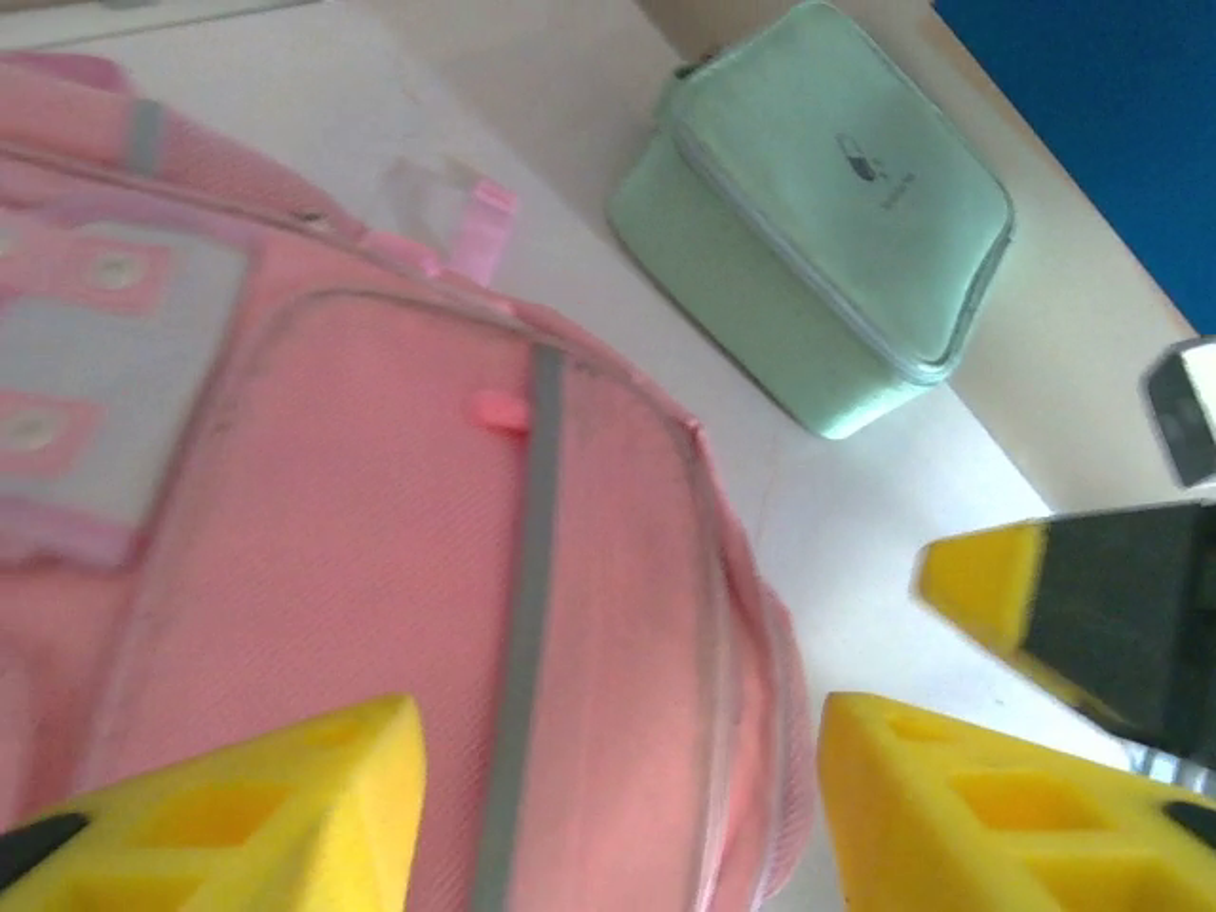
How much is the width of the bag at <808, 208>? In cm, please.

22.9 cm

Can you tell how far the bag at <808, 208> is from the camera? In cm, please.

42.1 cm

